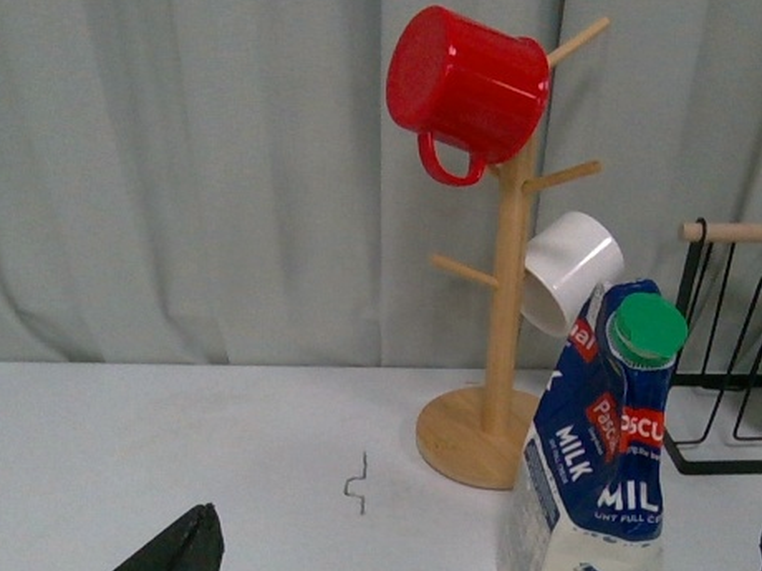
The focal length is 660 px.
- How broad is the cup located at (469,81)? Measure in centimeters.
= 8.9
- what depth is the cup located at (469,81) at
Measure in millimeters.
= 349
